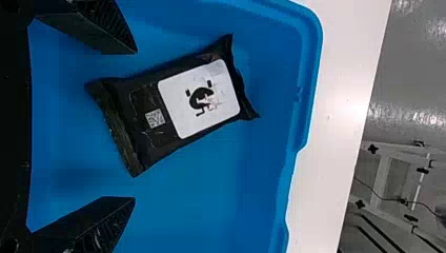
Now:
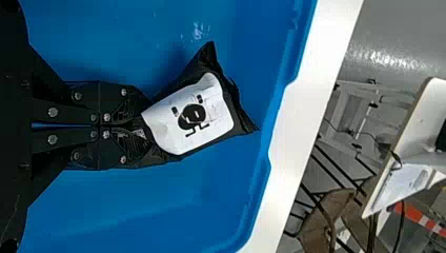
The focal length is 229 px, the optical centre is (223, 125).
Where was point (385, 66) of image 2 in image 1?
[432, 127]
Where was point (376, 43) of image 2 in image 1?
[415, 104]
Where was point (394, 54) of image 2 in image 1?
[441, 114]
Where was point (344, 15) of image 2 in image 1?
[359, 84]
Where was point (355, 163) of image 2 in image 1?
[416, 241]
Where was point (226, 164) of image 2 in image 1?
[244, 231]
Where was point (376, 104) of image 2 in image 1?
[425, 170]
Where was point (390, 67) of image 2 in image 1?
[439, 128]
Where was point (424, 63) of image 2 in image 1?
out of view
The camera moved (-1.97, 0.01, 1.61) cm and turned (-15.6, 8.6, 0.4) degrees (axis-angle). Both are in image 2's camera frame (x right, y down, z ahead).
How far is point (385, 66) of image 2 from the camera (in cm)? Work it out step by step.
Same point in image 1: (432, 127)
Lens distortion: small
With the camera's turn undone = (432, 127) rotated by (15.6, -8.6, -0.4) degrees = (382, 65)
Shift in x = 382 - 385 = -3 px, too small to triangulate
Estimated depth: about 197.9 cm
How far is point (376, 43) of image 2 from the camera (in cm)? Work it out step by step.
Same point in image 1: (415, 104)
Lens distortion: small
With the camera's turn undone = (415, 104) rotated by (15.6, -8.6, -0.4) degrees = (372, 42)
Shift in x = 372 - 376 = -4 px, too small to triangulate
Estimated depth: about 176.2 cm
